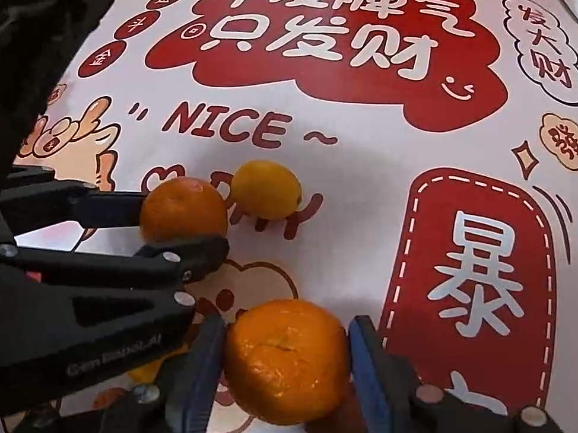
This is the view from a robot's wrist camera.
Would the small orange at (x=286, y=350) take up less of the picture if it were relocated to the small yellow fruit at (x=266, y=189)'s position?
yes
If you crop this photo from the top edge downward, is the small yellow fruit at (x=266, y=189) the last of the two to be cut away, compared with the small orange at (x=286, y=350)?
no
